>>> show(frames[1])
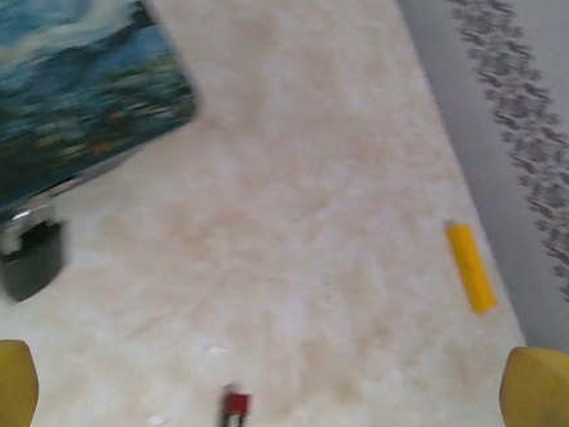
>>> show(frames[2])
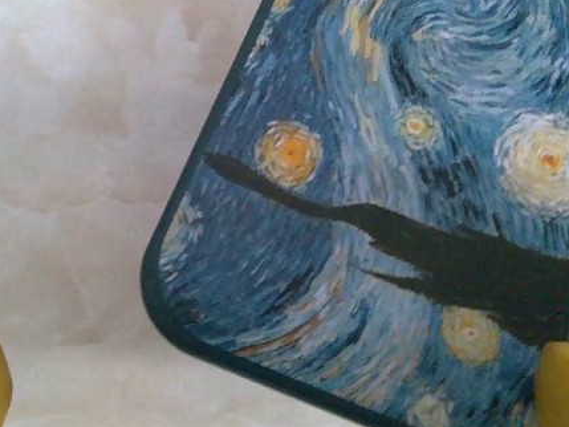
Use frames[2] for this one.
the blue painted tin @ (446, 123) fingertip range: 6.0 centimeters
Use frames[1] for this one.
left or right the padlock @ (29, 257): Left
